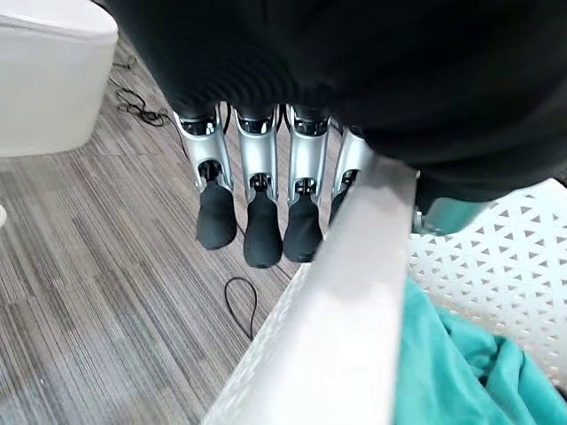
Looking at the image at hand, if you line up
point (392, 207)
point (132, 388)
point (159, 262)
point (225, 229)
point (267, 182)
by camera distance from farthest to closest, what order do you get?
point (159, 262)
point (132, 388)
point (267, 182)
point (225, 229)
point (392, 207)

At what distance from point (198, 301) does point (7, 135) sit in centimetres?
69.7

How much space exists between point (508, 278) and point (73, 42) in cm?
103.1

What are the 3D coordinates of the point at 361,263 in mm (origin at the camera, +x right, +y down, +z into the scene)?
(16, 8, 63)

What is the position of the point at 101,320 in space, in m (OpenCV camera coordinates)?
(-0.401, 0.194, 0.590)

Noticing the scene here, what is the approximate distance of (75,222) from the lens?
2.307 feet

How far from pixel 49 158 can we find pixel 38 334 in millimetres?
500

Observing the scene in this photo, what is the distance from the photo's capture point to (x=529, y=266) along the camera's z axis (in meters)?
0.247

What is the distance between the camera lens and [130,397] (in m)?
0.528

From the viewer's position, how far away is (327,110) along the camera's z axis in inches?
2.75

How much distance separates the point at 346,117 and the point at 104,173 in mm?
950

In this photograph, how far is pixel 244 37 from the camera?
0.186 ft

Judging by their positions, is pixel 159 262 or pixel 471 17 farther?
pixel 159 262

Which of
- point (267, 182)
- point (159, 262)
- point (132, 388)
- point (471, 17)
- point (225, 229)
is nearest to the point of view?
point (471, 17)

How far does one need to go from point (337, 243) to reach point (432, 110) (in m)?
0.034

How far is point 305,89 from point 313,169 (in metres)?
0.063

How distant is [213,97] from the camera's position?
0.251ft

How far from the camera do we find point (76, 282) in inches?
24.23

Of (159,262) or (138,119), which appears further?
(138,119)

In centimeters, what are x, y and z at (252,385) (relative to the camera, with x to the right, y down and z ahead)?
(-0.7, 2.8, 4.9)

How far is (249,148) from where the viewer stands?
0.129 m

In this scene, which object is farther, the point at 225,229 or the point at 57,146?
the point at 57,146

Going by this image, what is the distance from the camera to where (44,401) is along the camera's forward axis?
0.469 m
